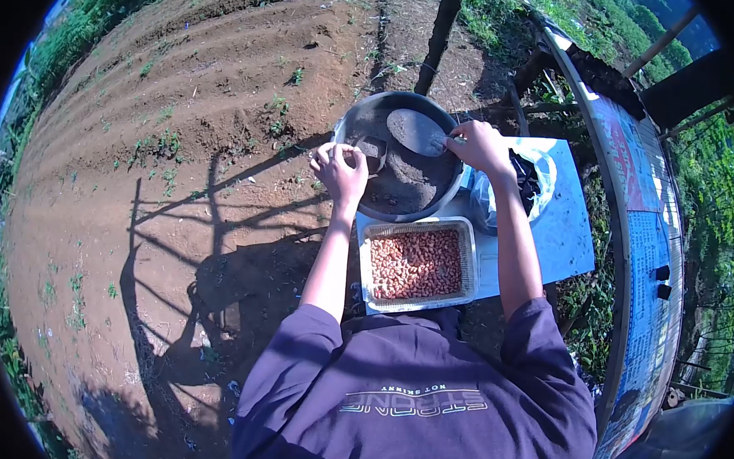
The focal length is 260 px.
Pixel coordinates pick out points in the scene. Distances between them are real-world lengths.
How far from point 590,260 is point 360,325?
0.79m

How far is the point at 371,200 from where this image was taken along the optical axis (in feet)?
1.71

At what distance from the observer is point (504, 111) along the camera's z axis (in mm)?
1292

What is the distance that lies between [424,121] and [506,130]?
126.2 centimetres

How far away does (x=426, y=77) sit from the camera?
3.672ft

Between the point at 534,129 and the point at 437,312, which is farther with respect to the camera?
the point at 534,129

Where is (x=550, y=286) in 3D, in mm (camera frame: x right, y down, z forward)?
(814, 249, 904)

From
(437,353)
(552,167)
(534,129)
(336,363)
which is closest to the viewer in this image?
(336,363)

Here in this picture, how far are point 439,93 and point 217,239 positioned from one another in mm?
1557

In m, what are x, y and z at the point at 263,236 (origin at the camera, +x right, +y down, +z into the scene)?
(-0.514, 0.035, 1.209)

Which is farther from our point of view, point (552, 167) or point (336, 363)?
point (552, 167)

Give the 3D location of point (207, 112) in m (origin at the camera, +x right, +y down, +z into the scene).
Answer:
(-1.043, -0.769, 1.312)

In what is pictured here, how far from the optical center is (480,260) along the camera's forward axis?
0.62 meters

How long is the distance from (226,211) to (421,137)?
1201 mm

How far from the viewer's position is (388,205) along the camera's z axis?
0.52 m

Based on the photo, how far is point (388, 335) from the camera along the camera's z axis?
40.3 cm

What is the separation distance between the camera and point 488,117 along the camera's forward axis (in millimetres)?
1369

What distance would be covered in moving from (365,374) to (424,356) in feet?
0.33

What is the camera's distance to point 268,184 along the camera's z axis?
1.40 metres

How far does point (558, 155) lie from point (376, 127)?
64.7cm

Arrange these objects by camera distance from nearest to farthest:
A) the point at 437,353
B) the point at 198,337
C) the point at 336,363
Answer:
the point at 336,363 → the point at 437,353 → the point at 198,337

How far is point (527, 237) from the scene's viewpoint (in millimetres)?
324

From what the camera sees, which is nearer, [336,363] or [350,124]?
[336,363]
